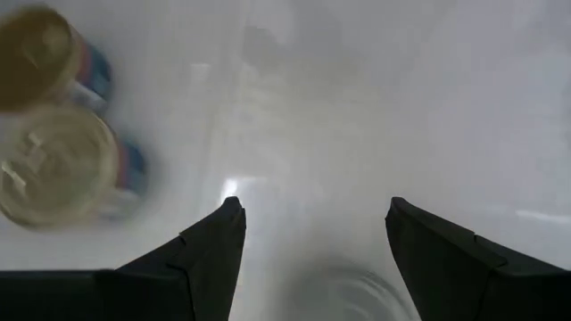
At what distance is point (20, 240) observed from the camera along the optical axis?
8.99 inches

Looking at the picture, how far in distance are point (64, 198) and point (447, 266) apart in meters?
0.221

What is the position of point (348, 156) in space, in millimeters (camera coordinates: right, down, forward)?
(47, -6, 229)

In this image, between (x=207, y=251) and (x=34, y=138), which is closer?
(x=207, y=251)

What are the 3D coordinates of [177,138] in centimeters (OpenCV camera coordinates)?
(-9.2, -2.1, 23.8)

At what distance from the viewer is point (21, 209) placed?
187mm

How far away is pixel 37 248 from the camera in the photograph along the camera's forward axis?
0.227m

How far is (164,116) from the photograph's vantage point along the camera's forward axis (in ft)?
0.795

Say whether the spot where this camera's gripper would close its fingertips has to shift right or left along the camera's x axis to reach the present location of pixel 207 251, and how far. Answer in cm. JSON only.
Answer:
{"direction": "left", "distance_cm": 2.9}

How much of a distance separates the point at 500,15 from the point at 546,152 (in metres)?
0.121

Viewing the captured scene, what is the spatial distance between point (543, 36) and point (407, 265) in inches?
10.64

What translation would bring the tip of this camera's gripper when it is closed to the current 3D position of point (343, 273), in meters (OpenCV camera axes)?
(0.030, 0.062, 0.103)

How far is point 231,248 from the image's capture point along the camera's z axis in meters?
0.087

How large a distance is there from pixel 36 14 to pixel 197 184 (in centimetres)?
17.2

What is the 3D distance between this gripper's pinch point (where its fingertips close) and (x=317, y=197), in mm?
115

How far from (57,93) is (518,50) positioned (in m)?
0.361

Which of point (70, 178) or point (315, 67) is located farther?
point (315, 67)

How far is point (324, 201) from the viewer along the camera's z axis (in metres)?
0.223

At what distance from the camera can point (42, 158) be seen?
0.195 metres

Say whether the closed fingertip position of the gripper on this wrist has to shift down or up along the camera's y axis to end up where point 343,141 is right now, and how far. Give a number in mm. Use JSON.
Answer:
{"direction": "up", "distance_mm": 37}

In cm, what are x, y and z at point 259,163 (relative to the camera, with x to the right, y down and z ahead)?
(-2.3, 0.0, 23.1)

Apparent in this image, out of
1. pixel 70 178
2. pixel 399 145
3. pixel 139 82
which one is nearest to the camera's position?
pixel 70 178

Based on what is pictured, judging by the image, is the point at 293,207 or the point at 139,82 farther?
the point at 139,82

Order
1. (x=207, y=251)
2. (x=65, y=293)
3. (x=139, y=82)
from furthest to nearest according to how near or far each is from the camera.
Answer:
(x=139, y=82)
(x=207, y=251)
(x=65, y=293)

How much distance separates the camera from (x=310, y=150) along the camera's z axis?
0.759 ft

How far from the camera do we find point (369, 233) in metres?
0.217

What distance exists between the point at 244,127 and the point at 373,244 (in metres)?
0.136
